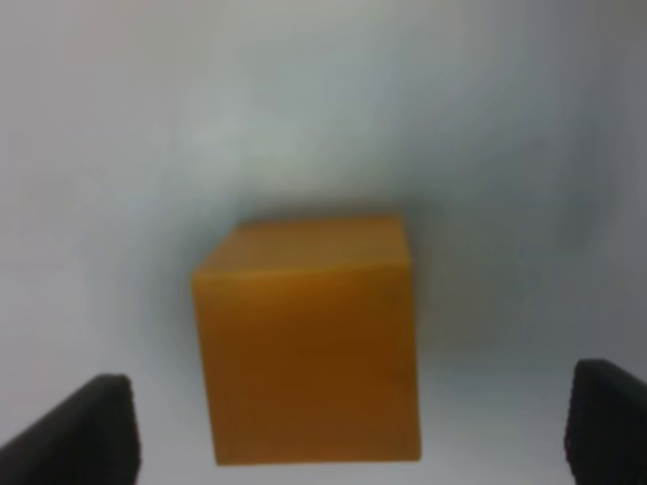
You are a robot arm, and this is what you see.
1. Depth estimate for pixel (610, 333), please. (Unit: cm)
14.7 centimeters
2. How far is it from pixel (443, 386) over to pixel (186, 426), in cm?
6.6 centimeters
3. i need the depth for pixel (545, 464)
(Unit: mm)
155 millimeters
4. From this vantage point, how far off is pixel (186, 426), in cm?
16.0 centimeters
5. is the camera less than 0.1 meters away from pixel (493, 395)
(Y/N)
N
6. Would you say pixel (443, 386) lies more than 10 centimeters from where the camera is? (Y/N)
Y
